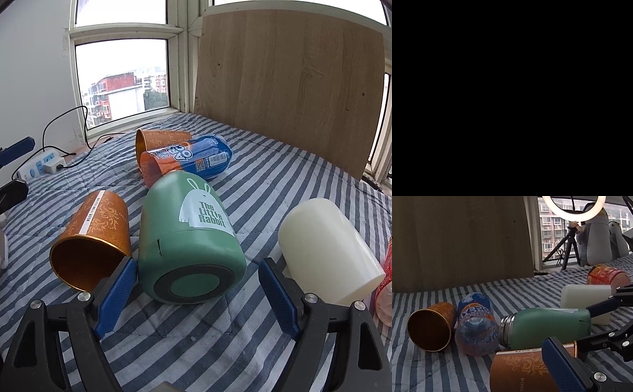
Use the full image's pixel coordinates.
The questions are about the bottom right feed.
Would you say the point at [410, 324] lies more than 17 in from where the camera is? no
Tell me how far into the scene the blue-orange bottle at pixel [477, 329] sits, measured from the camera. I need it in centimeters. 25
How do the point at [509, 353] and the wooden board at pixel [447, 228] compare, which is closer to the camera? point at [509, 353]
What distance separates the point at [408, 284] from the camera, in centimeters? 53
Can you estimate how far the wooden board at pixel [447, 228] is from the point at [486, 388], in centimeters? 49
